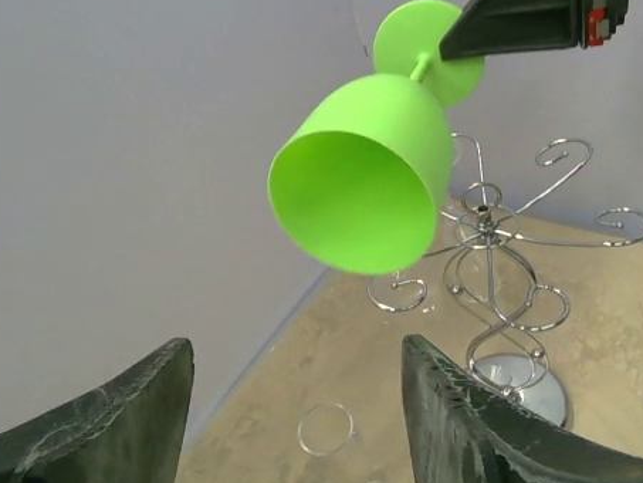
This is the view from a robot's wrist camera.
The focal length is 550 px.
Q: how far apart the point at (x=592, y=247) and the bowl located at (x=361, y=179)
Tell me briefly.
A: roughly 679 millimeters
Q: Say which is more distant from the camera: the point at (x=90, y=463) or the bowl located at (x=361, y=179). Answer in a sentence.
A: The bowl located at (x=361, y=179) lies farther out.
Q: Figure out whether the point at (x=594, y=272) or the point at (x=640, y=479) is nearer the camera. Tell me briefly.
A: Closer: the point at (x=640, y=479)
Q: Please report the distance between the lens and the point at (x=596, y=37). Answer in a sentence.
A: It's 305 millimeters away.
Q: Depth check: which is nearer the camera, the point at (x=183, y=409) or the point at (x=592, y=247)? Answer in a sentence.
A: The nearer one is the point at (x=183, y=409).
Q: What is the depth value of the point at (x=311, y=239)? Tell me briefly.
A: Approximately 289 millimeters.
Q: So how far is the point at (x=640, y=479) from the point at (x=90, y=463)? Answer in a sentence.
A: I get 72 millimeters.
